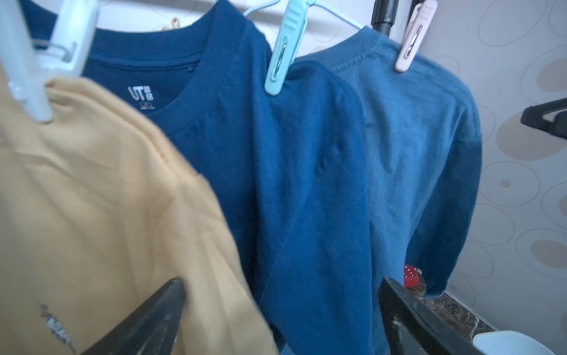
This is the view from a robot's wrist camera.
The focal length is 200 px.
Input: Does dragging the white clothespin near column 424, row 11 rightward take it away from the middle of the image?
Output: yes
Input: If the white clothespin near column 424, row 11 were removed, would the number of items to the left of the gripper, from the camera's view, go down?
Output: no
